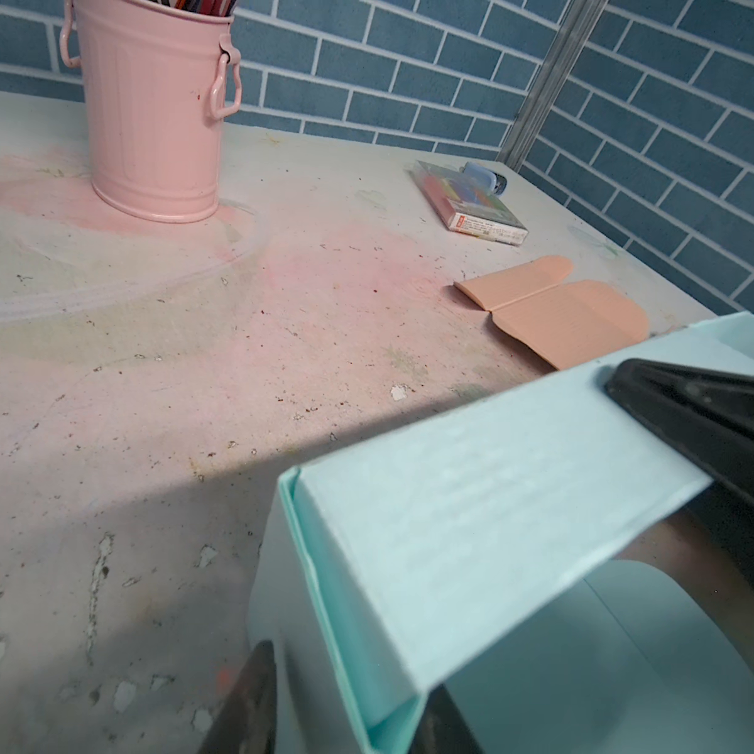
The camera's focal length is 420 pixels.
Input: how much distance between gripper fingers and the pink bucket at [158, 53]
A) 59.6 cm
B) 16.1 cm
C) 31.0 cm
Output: C)
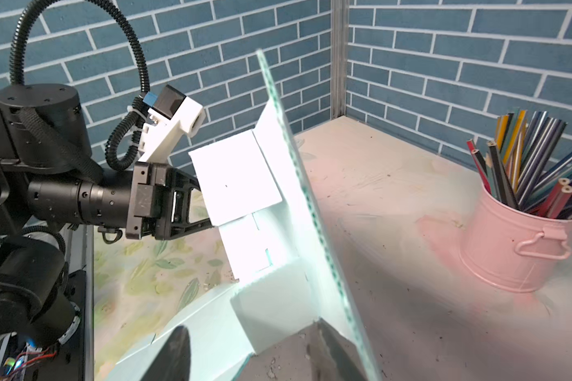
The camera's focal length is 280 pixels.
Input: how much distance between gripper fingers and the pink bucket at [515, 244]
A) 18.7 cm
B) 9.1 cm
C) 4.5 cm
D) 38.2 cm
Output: D)
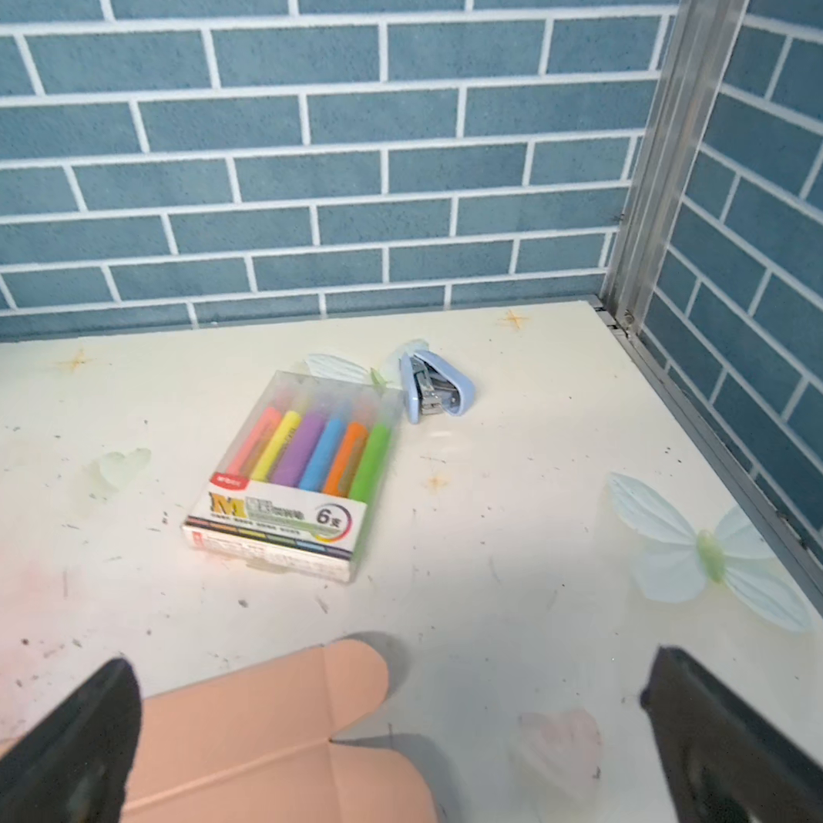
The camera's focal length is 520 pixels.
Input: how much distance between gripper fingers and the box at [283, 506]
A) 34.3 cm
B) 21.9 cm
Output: B)
